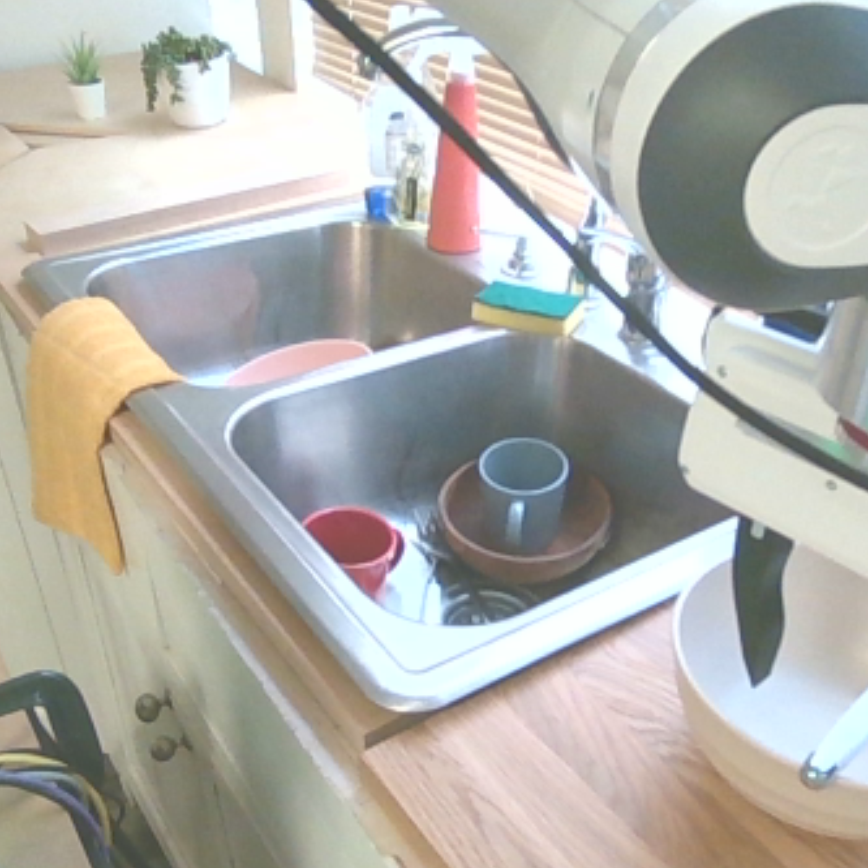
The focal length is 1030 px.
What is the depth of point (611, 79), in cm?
31.7
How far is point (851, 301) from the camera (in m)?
0.36
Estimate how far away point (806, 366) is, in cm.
40.9
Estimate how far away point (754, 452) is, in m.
0.44
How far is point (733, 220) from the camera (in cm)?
28.5
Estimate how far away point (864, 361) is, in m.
0.36
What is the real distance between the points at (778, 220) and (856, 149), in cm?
2.6
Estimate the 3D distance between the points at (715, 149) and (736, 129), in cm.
0.7
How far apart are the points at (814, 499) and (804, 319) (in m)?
0.07
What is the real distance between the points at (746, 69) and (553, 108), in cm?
11.8
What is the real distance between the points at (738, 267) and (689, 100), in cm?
4.8
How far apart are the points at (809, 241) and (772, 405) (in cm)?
14.9
